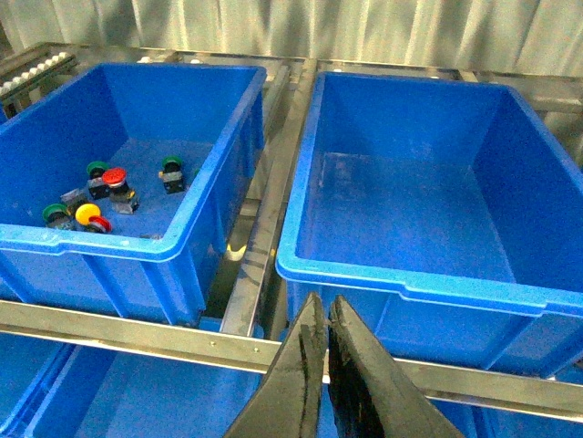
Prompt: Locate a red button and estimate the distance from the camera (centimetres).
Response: [114, 176], 62.0 centimetres

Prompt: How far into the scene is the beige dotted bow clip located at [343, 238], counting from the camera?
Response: I can't see the beige dotted bow clip here.

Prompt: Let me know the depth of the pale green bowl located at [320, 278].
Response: I don't see a pale green bowl.

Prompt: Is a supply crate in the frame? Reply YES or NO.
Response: YES.

